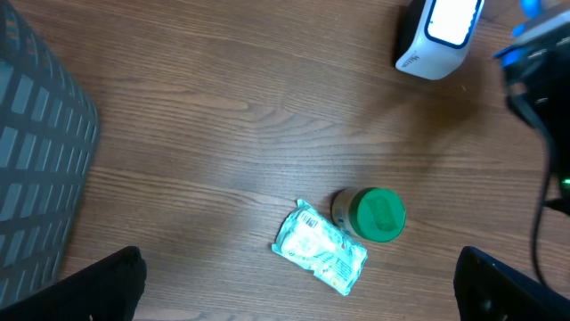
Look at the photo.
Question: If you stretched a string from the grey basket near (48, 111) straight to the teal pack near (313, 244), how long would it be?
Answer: roughly 0.31 m

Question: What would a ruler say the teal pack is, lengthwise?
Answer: roughly 0.12 m

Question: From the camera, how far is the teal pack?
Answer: roughly 0.38 m

